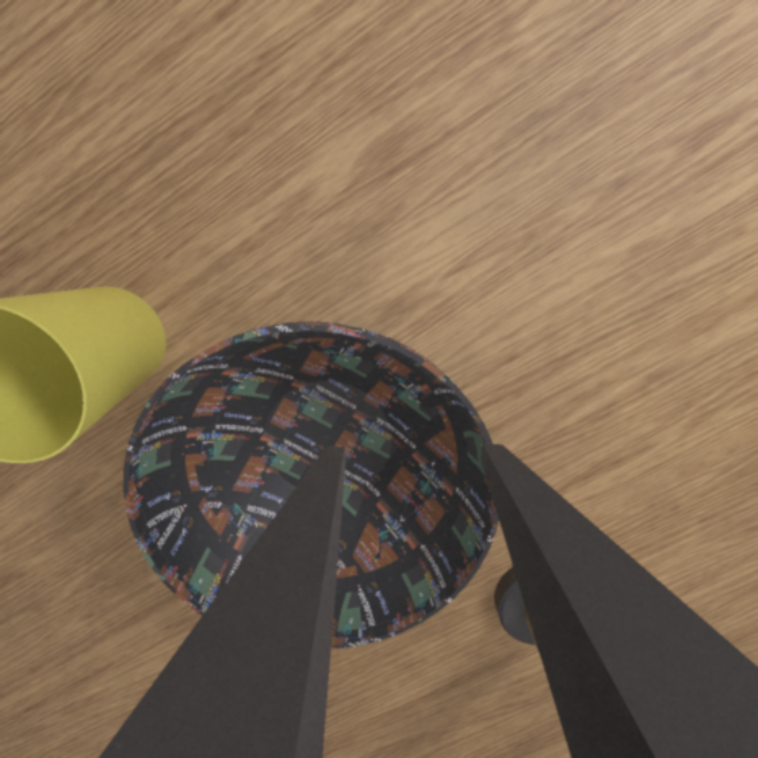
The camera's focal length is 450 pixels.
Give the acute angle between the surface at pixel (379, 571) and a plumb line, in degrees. 33
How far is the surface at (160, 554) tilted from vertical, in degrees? 6
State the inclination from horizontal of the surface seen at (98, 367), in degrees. 87
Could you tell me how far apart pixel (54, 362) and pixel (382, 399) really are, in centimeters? 24.0
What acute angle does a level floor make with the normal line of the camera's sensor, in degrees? 71
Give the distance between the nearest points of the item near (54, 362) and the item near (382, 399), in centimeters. 2.1
